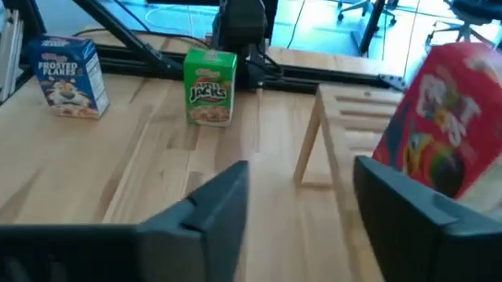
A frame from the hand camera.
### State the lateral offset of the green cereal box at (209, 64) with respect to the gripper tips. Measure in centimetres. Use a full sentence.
The lateral shift required before the jaws line up with the green cereal box at (209, 64) is 10.7 cm left.

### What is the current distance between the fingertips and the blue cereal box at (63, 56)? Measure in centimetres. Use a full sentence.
From the fingertips, the distance to the blue cereal box at (63, 56) comes to 43.9 cm.

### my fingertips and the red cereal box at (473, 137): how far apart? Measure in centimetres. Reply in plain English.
Distance from the fingertips to the red cereal box at (473, 137): 10.1 cm.

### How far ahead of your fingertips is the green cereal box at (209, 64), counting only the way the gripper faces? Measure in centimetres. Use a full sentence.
Only counting the approach direction, the green cereal box at (209, 64) is forward of the fingertip plane by 33.7 cm.

